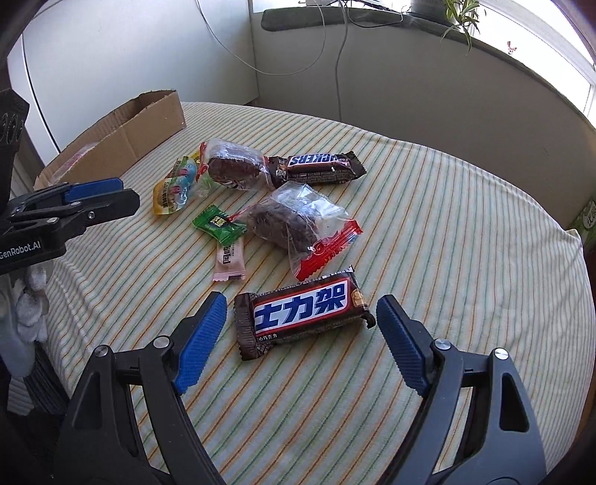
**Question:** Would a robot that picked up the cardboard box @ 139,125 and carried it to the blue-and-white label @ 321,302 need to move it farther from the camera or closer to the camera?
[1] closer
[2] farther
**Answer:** 1

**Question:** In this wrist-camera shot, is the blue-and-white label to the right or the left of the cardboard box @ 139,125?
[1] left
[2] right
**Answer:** 2

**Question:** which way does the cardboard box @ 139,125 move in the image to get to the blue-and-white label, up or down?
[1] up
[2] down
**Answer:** 2

